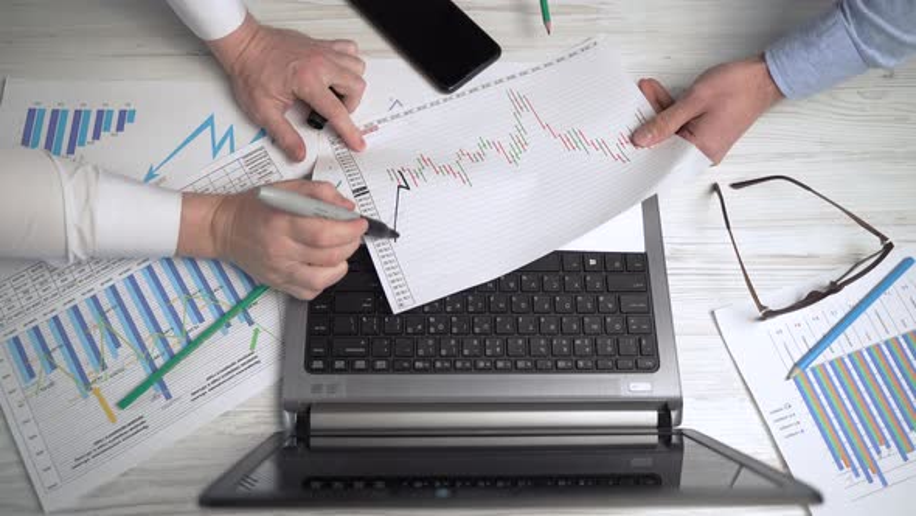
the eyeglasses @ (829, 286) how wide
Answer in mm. approximately 123 millimeters
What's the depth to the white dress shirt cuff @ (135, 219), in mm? approximately 614 millimeters
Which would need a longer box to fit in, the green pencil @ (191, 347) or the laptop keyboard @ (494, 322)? the laptop keyboard
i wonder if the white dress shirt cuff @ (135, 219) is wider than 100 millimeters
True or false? false
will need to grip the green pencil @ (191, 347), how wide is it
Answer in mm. approximately 6 millimeters
